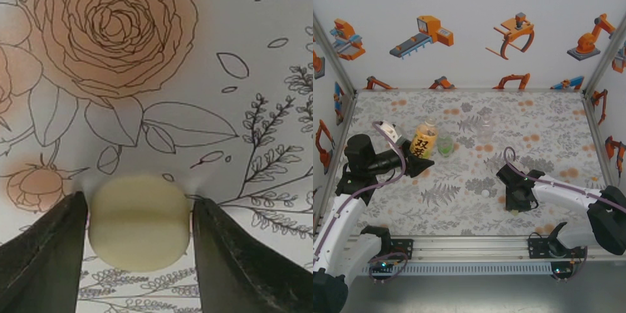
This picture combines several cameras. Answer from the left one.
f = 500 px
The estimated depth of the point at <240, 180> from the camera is 5.7 inches.
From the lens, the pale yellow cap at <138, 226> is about 5.6 inches away.
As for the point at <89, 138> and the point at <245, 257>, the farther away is the point at <89, 138>.
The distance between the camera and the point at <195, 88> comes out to 4.9 inches.
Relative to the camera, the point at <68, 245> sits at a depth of 4.6 inches.
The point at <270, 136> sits 5.3 inches from the camera.
